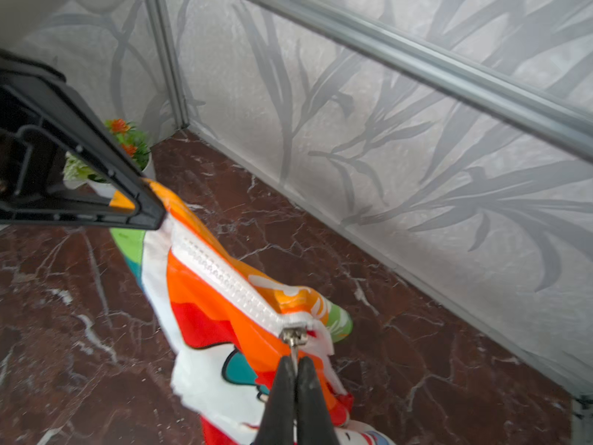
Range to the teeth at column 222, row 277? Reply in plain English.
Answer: I'd estimate 11.2 cm.
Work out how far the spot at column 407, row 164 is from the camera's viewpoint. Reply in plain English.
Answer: 47.7 cm or so.
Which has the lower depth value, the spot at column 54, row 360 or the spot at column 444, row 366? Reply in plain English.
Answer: It looks like the spot at column 54, row 360 is nearer.
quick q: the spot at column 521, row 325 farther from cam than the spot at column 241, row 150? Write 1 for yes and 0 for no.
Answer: 0
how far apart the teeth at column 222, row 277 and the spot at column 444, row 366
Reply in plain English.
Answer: Looks like 55.8 cm.
